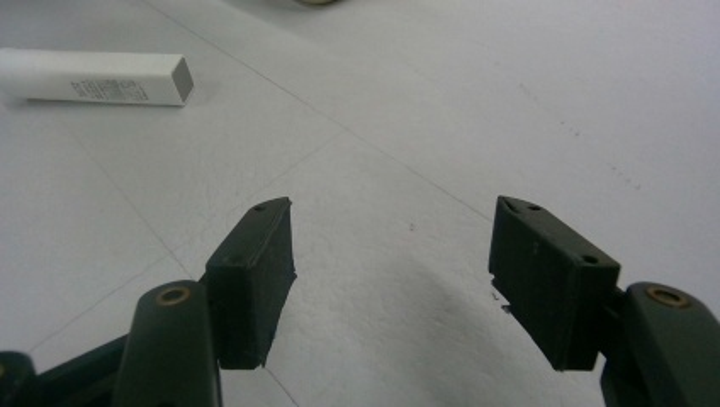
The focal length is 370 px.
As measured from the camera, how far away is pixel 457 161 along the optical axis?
16.3 centimetres

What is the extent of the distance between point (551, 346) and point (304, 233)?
0.300ft

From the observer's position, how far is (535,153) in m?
0.17

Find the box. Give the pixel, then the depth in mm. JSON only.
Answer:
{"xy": [94, 78], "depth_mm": 176}

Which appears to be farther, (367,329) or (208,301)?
(367,329)

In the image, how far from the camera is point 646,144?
0.17m

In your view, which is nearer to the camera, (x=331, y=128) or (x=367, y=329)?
(x=367, y=329)

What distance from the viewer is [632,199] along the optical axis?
0.15 m

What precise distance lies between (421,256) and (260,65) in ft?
0.48

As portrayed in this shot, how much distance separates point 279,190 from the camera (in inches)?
6.06

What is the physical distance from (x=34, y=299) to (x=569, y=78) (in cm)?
25.8

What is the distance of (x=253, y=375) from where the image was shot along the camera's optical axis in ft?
0.36

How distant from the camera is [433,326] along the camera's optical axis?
119 mm

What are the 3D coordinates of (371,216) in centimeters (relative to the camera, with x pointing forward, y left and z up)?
(14.6, -0.5, -0.5)

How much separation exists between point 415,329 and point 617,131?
0.459ft

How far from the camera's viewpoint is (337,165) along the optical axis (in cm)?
16.2

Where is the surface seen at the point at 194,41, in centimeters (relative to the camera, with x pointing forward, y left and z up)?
(22.7, 10.2, 10.0)
